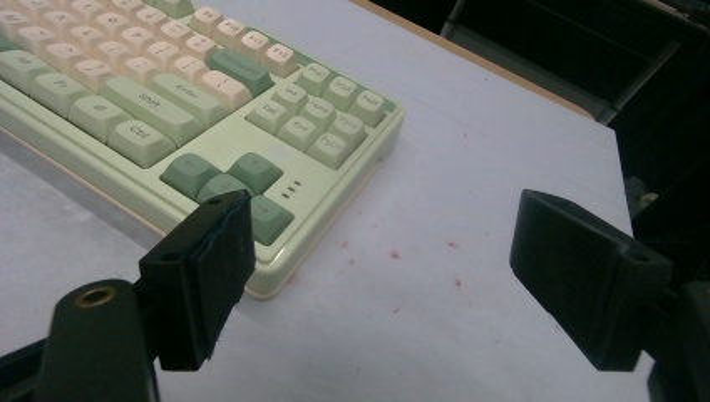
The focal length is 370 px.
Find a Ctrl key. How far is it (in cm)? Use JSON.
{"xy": [136, 139], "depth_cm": 15.8}
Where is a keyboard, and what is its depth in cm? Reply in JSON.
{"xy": [168, 103], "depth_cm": 17.9}
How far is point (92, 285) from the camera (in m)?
0.065
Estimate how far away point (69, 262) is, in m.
0.143
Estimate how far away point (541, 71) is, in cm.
147.3
